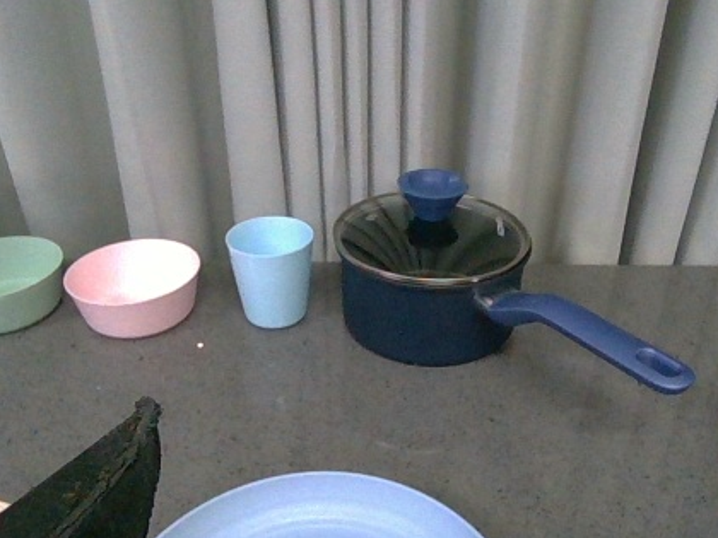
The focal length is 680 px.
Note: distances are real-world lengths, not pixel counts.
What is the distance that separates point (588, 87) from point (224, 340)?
0.421 metres

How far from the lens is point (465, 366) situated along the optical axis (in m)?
0.576

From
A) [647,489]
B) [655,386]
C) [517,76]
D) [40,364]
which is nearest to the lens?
[655,386]

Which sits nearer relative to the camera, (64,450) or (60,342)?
(64,450)

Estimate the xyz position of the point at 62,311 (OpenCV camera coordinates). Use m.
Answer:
(-0.280, 0.041, 0.651)

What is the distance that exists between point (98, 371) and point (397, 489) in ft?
0.942

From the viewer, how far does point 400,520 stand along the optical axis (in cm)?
41.3

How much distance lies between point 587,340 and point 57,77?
0.534 meters

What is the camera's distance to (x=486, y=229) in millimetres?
598

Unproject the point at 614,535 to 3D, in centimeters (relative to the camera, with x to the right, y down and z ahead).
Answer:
(16.1, 16.8, 41.8)

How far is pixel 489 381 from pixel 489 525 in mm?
148

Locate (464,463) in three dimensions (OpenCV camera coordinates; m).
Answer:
(0.074, 0.137, 0.475)

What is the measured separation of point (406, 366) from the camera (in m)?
0.576

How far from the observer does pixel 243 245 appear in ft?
2.128

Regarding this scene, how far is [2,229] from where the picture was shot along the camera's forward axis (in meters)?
0.738

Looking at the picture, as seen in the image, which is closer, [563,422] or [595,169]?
[563,422]

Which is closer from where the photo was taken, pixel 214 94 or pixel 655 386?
pixel 655 386

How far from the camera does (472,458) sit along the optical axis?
0.480 metres

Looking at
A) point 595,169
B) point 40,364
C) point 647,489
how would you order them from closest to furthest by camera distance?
point 647,489
point 40,364
point 595,169

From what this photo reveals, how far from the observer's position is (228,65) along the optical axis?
0.617 metres

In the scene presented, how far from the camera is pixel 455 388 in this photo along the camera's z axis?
0.548 metres

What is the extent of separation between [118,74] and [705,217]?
1.963 feet

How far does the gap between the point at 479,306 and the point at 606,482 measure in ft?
0.513
